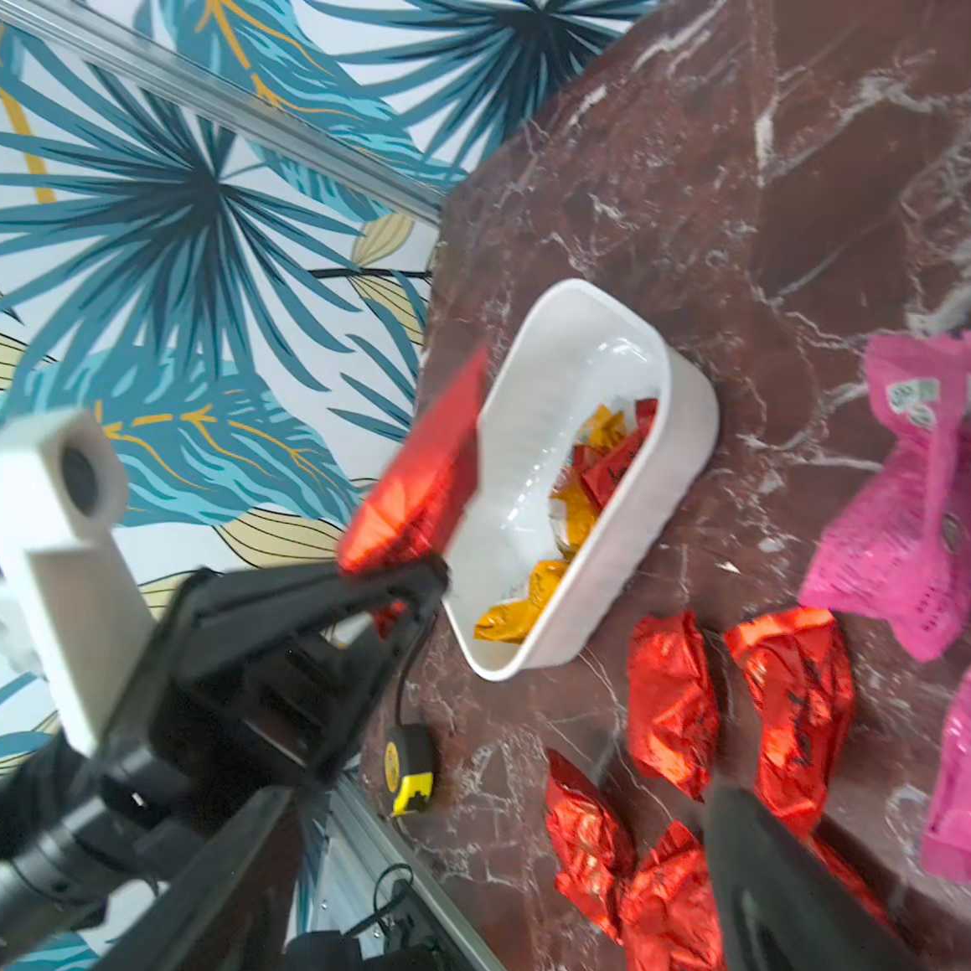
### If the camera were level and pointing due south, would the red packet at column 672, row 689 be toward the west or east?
West.

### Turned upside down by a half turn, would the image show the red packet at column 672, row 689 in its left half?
Yes.

